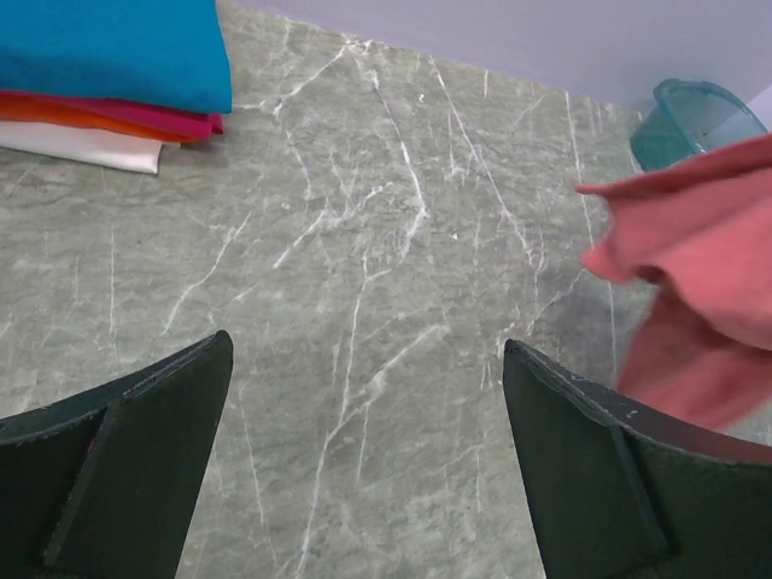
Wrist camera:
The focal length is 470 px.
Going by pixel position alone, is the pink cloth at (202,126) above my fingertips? yes
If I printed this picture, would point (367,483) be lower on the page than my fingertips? yes
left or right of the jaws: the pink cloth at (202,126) left
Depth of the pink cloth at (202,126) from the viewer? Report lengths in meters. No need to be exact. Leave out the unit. 0.38
